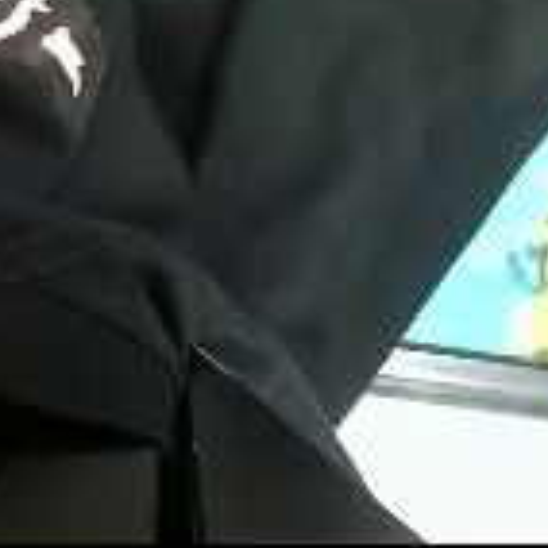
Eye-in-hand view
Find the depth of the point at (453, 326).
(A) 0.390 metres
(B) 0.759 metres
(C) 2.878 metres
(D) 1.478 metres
(A)

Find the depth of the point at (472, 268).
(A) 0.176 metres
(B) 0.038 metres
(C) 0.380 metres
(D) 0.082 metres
(C)

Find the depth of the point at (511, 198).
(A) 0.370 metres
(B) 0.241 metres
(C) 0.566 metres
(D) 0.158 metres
(A)

